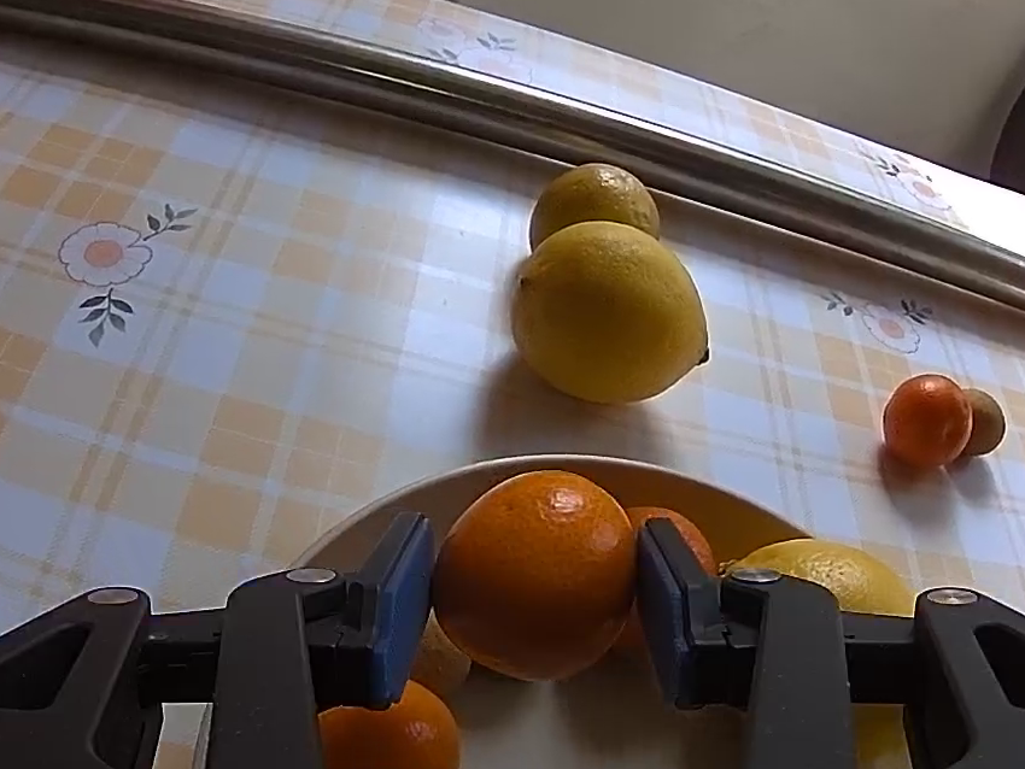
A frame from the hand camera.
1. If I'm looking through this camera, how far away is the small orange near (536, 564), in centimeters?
approx. 13.4 cm
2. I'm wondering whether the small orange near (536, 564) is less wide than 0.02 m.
no
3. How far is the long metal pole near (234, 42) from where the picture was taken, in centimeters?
approx. 35.1 cm
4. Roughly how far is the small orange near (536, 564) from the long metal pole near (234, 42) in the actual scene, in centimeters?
approx. 29.4 cm
